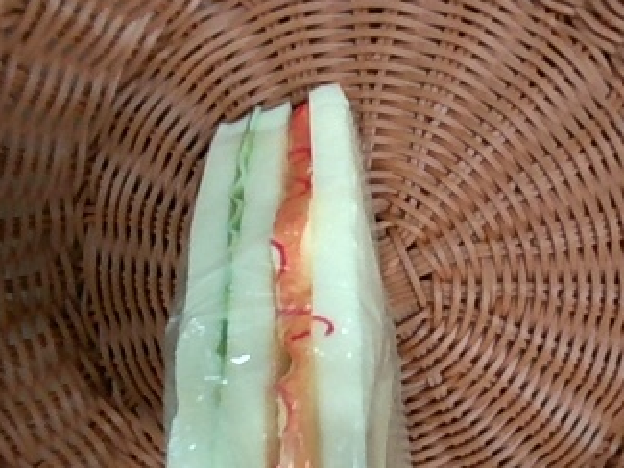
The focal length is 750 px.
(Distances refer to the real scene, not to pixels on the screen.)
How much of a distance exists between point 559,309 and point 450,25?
102 millimetres

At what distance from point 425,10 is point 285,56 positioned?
0.162 ft

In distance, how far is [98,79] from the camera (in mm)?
264

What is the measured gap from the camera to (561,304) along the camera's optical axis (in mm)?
246

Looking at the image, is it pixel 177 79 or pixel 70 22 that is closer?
pixel 70 22

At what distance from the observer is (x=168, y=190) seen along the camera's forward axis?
0.891 ft

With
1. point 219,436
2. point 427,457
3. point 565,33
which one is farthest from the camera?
point 427,457

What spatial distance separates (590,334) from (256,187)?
124 mm

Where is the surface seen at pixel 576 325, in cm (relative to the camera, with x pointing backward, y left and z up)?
(-24.6, -9.1, -3.1)

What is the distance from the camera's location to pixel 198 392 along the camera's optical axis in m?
0.190

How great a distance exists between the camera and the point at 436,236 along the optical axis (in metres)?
0.255

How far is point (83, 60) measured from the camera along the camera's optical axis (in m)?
0.257

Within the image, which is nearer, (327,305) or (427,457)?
(327,305)

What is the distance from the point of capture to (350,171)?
0.220 meters

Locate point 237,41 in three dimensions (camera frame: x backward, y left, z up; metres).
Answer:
(-0.262, 0.024, 0.065)

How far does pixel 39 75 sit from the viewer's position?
0.250 metres

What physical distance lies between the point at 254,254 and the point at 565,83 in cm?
11.9

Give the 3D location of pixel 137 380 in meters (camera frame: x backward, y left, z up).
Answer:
(-0.283, 0.064, -0.055)

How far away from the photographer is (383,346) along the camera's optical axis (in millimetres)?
209

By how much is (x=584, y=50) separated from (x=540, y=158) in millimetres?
39

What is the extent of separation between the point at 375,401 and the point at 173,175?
120 mm

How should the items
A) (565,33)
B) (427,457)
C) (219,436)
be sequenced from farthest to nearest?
(427,457)
(565,33)
(219,436)

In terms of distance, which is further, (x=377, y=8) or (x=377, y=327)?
(x=377, y=8)
